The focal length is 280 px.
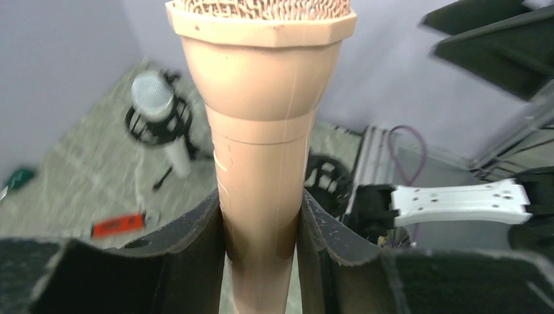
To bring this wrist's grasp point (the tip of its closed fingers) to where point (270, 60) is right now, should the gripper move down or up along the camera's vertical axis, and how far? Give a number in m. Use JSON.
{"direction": "up", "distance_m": 0.040}

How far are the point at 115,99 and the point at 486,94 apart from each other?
907 millimetres

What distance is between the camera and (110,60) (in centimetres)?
75.8

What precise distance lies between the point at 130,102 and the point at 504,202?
33.74 inches

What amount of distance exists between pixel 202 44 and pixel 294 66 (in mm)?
22

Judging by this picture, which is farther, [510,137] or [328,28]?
[510,137]

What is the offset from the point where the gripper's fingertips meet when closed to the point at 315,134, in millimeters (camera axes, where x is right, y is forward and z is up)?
(110, 605, 82)

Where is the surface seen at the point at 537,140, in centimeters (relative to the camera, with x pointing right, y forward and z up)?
(54.5, 58.1, 3.8)

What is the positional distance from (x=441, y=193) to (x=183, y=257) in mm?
513

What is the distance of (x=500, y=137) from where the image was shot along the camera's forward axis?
644mm

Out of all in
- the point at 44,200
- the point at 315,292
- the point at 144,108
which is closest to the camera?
the point at 315,292

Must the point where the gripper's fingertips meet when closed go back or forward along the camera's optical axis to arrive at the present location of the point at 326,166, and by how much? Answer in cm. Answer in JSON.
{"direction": "forward", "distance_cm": 25.0}

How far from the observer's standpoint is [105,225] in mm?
577

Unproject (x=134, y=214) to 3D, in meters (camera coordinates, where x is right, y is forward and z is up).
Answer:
(-0.300, 0.592, -0.118)

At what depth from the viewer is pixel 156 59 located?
86.2 centimetres

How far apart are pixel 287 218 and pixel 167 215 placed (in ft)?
1.846

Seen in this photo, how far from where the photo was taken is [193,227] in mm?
88

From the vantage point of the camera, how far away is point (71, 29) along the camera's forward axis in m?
0.630

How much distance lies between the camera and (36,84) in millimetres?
598

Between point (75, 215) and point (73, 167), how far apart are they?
0.412 ft

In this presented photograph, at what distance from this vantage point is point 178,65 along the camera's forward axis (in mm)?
850

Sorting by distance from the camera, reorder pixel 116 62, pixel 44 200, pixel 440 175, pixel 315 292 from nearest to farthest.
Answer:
1. pixel 315 292
2. pixel 44 200
3. pixel 440 175
4. pixel 116 62

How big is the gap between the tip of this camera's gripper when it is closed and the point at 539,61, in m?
0.226

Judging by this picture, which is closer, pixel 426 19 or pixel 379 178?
pixel 426 19

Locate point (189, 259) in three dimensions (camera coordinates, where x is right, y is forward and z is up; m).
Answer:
(-0.023, 0.073, -0.026)

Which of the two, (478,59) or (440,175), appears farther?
(440,175)

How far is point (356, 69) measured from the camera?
65.0cm
